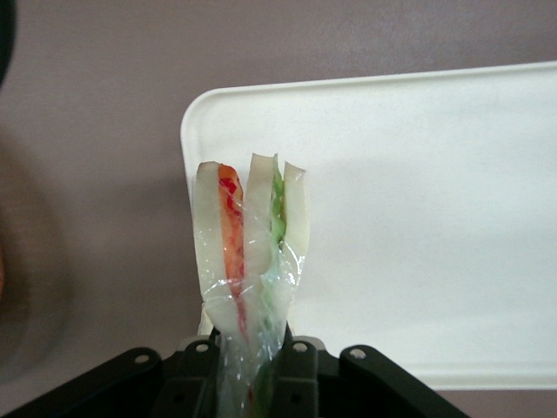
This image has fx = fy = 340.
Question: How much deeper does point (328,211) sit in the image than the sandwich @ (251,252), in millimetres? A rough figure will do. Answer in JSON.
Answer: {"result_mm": 124}

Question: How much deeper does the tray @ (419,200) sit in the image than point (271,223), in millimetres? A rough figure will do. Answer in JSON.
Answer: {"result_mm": 106}

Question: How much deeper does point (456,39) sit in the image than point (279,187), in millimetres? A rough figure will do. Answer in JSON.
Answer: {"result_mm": 57}

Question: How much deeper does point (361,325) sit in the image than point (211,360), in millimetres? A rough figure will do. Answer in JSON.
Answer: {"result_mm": 181}

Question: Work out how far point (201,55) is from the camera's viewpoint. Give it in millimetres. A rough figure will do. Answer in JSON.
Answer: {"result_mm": 246}

